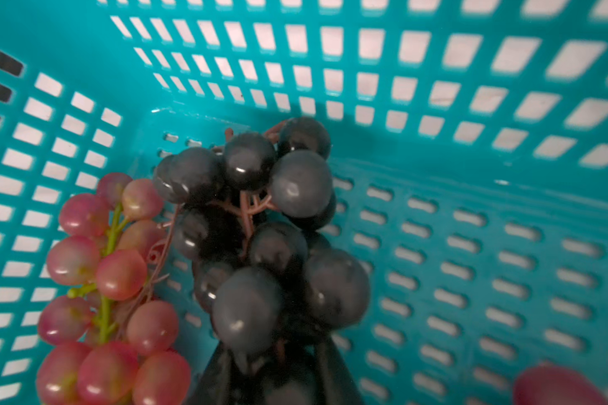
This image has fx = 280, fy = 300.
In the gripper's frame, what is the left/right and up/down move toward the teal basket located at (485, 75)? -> You'd move 0.054 m right and 0.082 m up.
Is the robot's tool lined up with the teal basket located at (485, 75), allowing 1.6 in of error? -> no
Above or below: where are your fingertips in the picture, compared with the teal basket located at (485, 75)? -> The fingertips appear below the teal basket located at (485, 75) in the picture.
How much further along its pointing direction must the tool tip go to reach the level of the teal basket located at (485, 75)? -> Close to 0.014 m.
